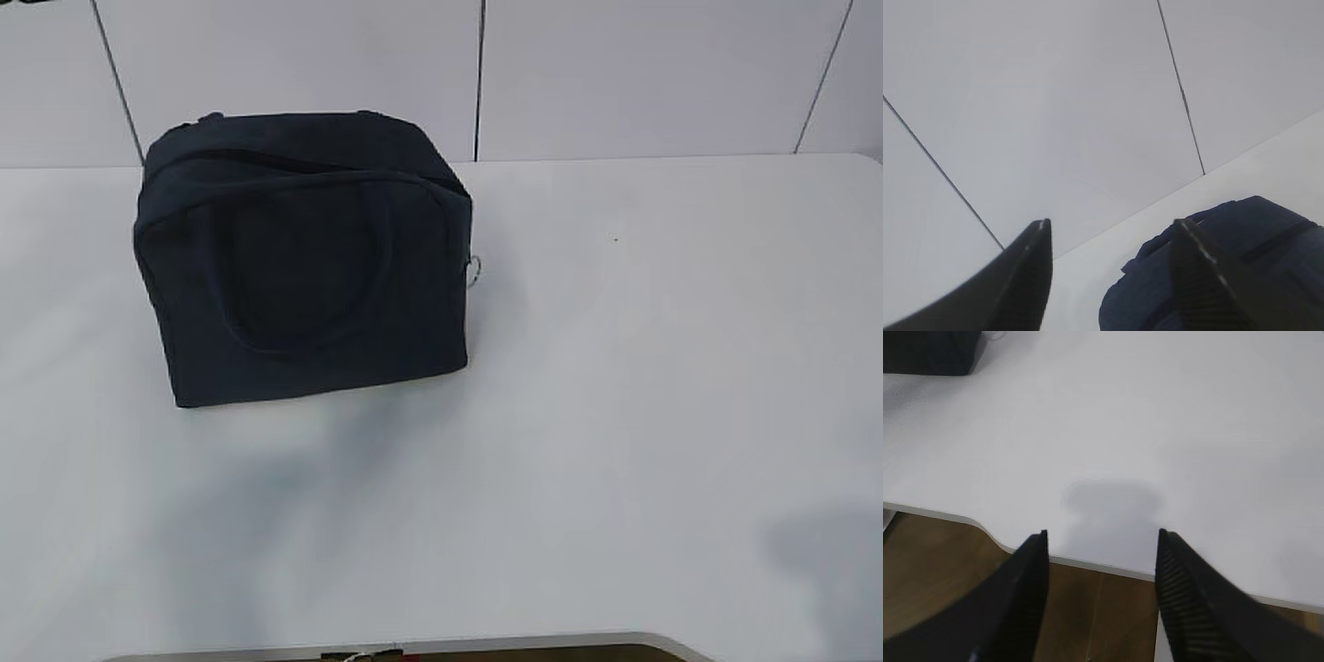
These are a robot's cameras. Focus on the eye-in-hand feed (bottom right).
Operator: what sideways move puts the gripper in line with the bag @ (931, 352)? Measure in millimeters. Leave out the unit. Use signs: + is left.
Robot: +218
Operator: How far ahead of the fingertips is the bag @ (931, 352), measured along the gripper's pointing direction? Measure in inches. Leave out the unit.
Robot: 15.3
